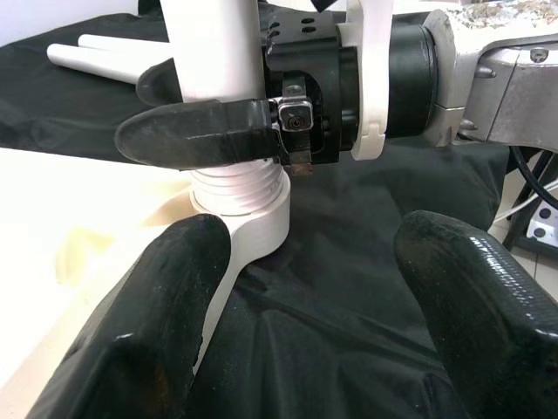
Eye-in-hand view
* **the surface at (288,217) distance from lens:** 0.23m
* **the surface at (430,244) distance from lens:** 0.08m
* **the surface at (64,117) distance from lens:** 0.36m
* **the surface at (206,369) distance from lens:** 0.18m
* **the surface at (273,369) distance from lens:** 0.18m
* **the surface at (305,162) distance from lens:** 0.15m
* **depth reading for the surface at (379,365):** 0.18m
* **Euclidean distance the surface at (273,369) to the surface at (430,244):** 0.13m
